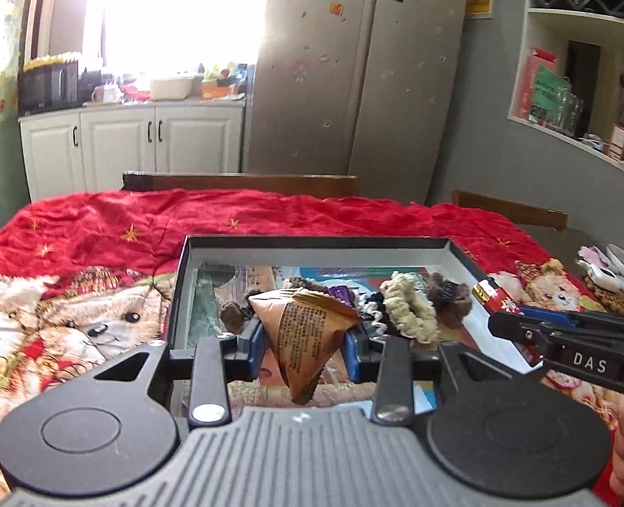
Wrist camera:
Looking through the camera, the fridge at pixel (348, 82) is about 1160 mm away.
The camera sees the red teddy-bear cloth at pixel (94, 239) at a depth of 318 mm.
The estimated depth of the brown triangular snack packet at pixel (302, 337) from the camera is 133 mm.
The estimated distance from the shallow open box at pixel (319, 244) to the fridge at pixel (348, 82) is 1081 mm.
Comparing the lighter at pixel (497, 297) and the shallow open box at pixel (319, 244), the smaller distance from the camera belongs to the lighter.
